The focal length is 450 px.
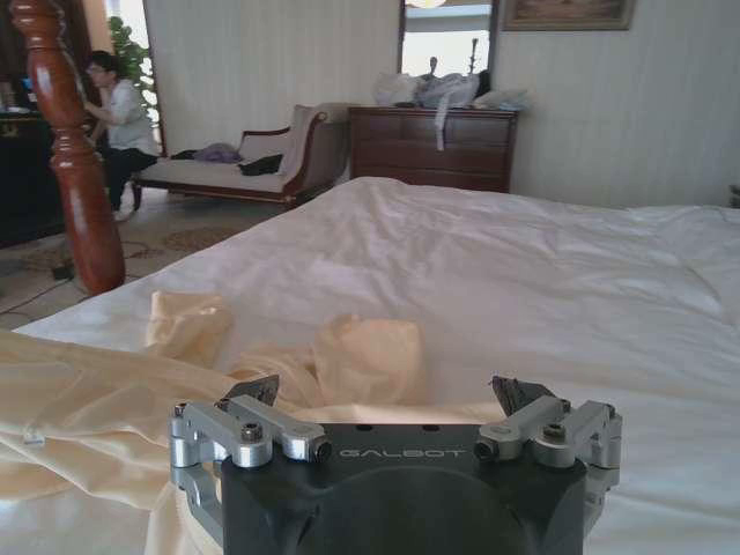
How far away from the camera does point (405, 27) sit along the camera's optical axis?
131.14 inches

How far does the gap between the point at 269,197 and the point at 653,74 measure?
277.1 centimetres

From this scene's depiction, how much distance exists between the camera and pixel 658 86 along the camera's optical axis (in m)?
2.988

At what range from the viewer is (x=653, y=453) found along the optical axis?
17.88 inches

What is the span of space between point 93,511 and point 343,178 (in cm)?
371.5

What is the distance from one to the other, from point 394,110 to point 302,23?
4.076 ft

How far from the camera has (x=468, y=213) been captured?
1402 millimetres

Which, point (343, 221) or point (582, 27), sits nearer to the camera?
point (343, 221)

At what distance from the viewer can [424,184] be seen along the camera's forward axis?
3.253 meters

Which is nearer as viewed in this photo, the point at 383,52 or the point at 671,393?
the point at 671,393

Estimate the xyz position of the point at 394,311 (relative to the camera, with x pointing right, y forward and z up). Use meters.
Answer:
(0.050, 0.758, -0.052)

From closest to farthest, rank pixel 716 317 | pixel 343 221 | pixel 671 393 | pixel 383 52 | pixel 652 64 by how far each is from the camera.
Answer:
pixel 671 393 → pixel 716 317 → pixel 343 221 → pixel 652 64 → pixel 383 52

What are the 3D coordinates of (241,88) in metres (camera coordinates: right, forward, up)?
(-1.097, 3.994, 1.708)

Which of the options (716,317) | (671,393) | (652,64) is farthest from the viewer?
(652,64)

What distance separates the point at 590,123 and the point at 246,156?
2804 mm

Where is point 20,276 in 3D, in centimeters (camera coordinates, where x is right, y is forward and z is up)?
(-190.3, 247.5, 2.1)

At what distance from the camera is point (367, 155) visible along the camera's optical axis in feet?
10.906

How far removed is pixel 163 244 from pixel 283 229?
2.206 metres

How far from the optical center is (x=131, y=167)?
11.893ft

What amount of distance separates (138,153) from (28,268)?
1465 millimetres

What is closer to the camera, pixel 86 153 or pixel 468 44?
pixel 86 153

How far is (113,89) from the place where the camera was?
3479 mm

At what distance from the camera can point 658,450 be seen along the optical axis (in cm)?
45.9
